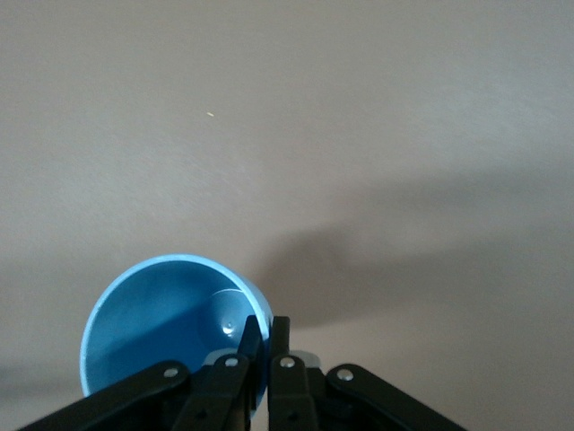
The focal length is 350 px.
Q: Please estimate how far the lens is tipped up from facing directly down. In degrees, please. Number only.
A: 5
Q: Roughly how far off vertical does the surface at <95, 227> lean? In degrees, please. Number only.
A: 90
